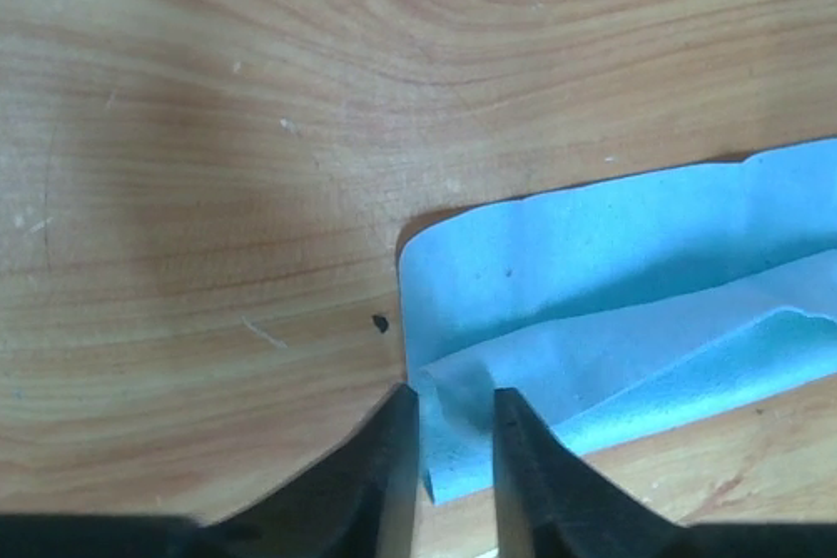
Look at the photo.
Moving straight along its axis, the tool tip reaches the level of the light-blue cloth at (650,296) after 3.3 centimeters.
